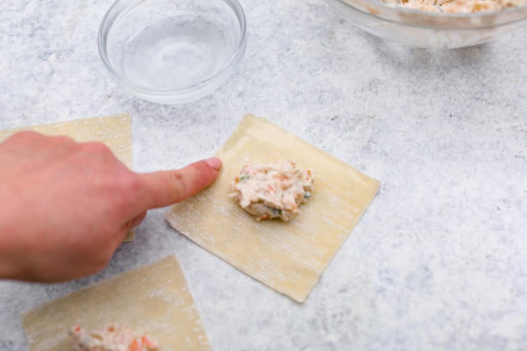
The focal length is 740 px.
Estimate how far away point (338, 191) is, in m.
0.454
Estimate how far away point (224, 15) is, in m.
0.515
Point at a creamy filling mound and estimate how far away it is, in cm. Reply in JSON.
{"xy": [273, 190], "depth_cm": 43.8}
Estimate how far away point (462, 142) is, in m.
0.471
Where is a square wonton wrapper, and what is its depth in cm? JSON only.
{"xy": [276, 238], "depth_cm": 44.2}
